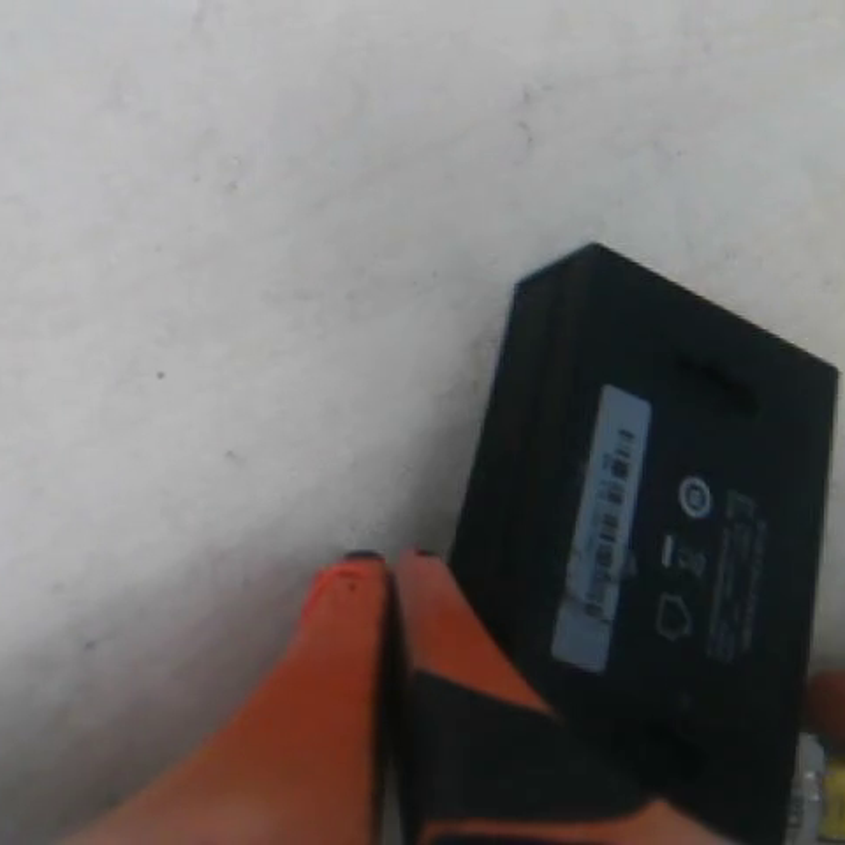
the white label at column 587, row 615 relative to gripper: Right 25 millimeters / up 3 millimeters / back 4 millimeters.
